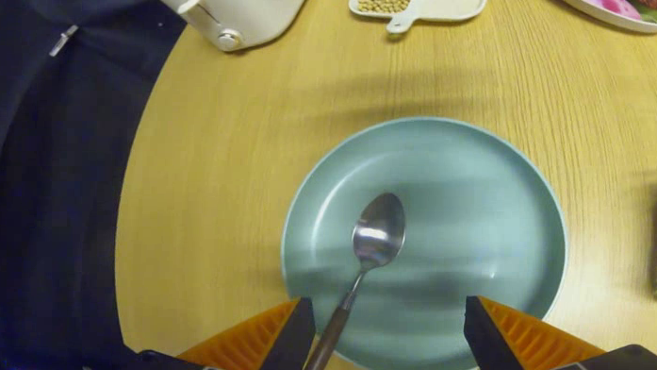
Operator: Seen from the camera, which is farther off, the spot at (175, 34) or the spot at (543, 233)? Tell me briefly.
Robot: Looks like the spot at (175, 34).
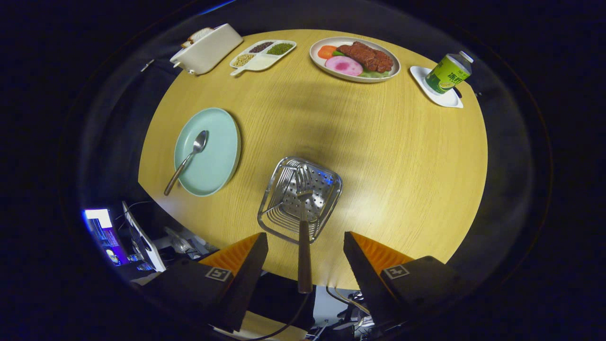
Operator: Seen from the camera, which is farther off, the spot at (424, 98) or the spot at (365, 239)? Tell me briefly.
Robot: Looks like the spot at (424, 98).
